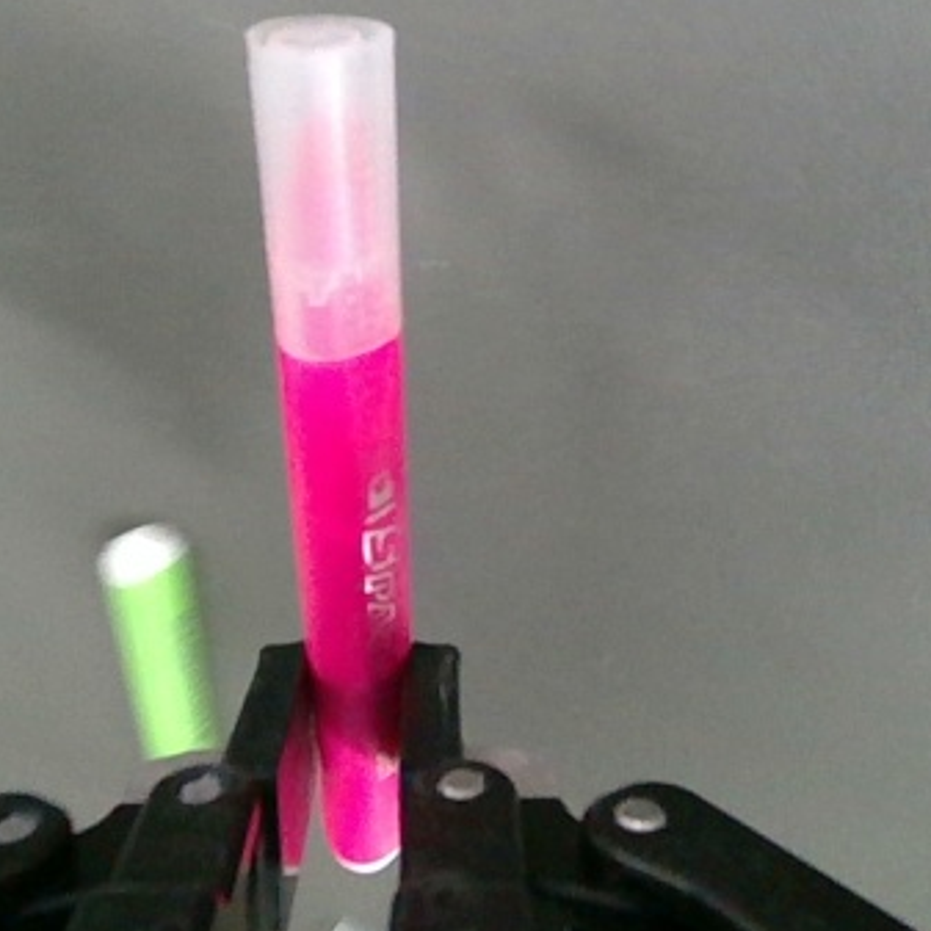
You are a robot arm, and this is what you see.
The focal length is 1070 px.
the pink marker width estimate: 1.5 cm
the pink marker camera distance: 12.9 cm
